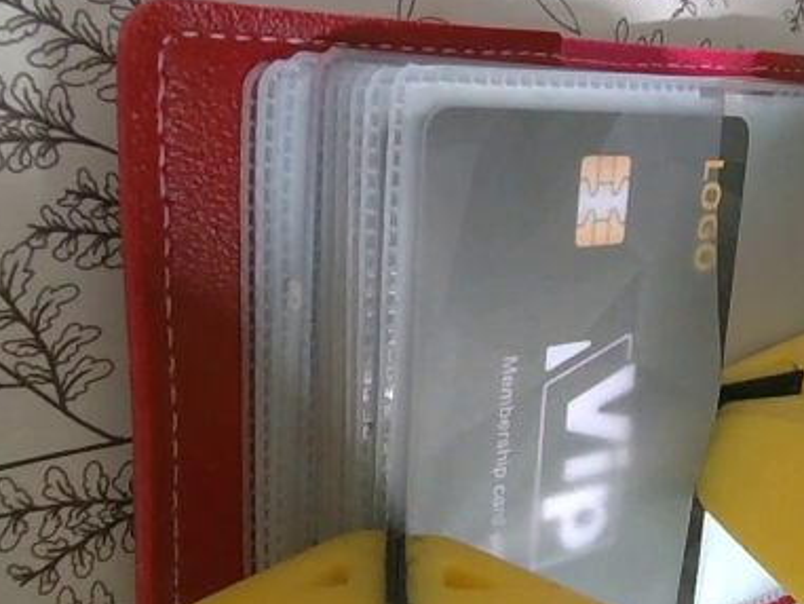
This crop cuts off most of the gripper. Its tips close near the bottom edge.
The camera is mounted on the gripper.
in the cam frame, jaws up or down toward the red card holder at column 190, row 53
up
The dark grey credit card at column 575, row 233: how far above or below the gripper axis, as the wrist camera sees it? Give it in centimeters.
up: 3.4 cm
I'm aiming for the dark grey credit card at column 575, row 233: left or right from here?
right
